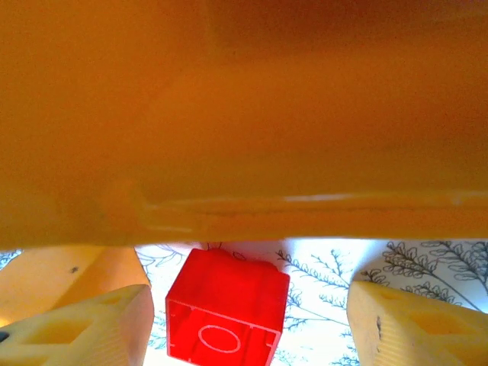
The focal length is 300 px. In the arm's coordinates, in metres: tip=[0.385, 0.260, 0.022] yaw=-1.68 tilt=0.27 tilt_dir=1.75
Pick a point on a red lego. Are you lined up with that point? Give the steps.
Red lego: pixel (226, 301)
Where the gripper would land: (250, 296)
Offset right in the image ≈ -0.003 m
Offset up in the image ≈ 0.011 m
Image right, in the arm's axes = (cos(yaw), sin(yaw)) = (cos(-1.68), sin(-1.68)) = (-0.109, -0.994)
Image up, in the arm's axes = (-sin(yaw), cos(yaw)) = (0.994, -0.109)
Move = offset right * image right + offset up * image up = -0.003 * (-0.109, -0.994) + 0.011 * (0.994, -0.109) = (0.011, 0.002) m
Goal = tip + move = (0.385, 0.260) + (0.011, 0.002) = (0.396, 0.262) m
Length of the move = sqrt(0.011^2 + 0.002^2) = 0.011 m
Lined up (within 0.02 m)? 0.011 < 0.02, so yes
